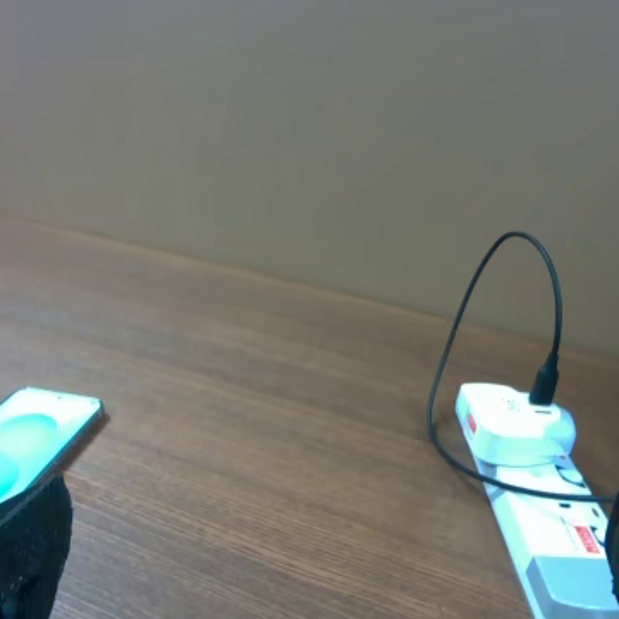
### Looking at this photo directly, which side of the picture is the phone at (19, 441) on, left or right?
left

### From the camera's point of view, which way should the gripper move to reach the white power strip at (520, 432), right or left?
right

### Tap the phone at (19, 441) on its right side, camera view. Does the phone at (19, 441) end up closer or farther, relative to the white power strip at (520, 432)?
farther

